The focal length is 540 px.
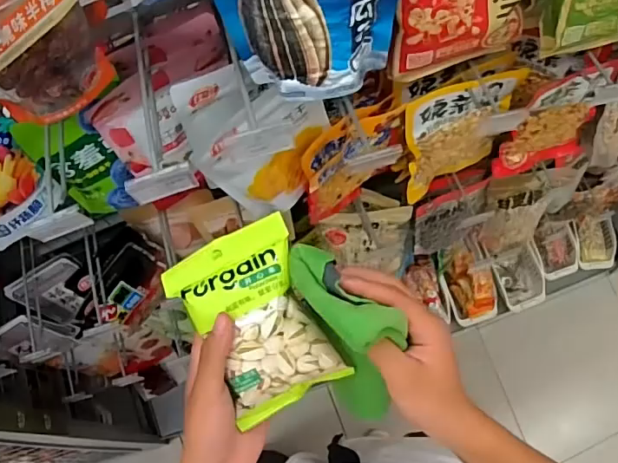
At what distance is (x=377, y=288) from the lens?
1.271 feet

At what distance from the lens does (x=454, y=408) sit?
0.374m

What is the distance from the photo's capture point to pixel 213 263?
40.2 centimetres

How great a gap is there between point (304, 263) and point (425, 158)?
14.61 inches

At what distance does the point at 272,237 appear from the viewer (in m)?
0.401

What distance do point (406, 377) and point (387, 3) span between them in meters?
0.290

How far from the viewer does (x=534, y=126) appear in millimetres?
699

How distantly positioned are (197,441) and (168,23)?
0.466 m

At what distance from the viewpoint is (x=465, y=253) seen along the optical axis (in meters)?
1.372

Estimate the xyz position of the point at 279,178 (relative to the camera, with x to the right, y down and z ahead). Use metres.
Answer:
(-0.036, -0.063, 0.638)

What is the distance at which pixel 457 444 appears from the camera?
372mm

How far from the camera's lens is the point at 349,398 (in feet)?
1.396

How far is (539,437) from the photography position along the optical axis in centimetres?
138.2

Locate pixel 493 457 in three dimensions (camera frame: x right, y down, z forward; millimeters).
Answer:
(138, 176, 369)

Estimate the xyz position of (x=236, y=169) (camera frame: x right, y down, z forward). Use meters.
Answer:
(-0.079, -0.066, 0.573)
